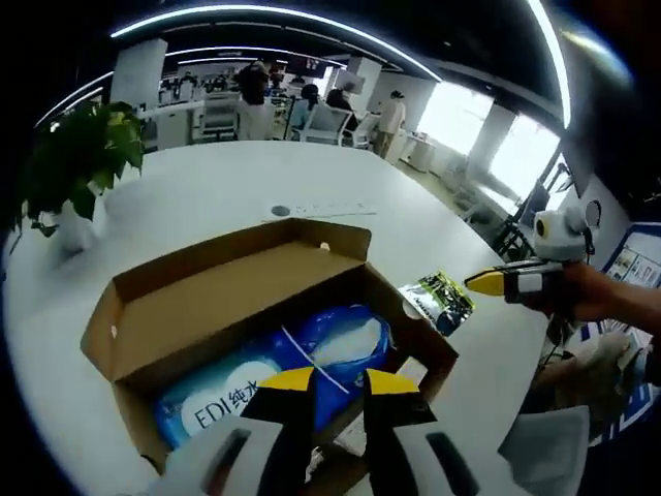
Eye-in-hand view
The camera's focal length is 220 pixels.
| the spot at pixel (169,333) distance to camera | 135 mm |
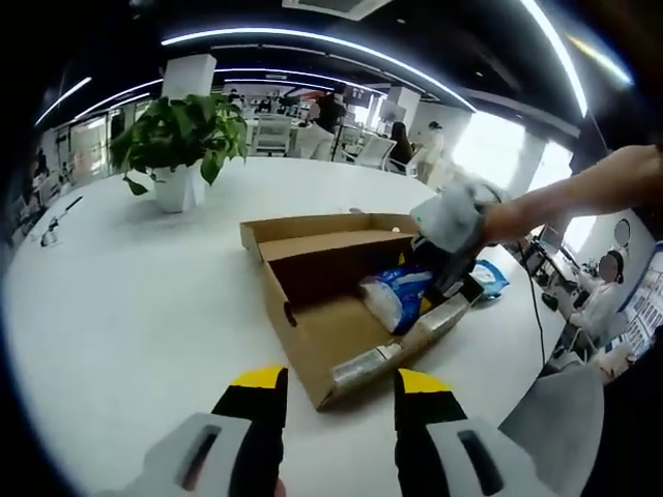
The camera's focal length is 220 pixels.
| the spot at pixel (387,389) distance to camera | 234 mm |
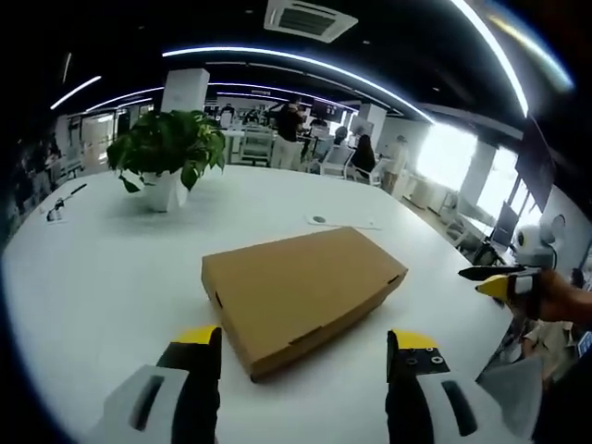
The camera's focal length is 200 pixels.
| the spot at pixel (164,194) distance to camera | 414 mm |
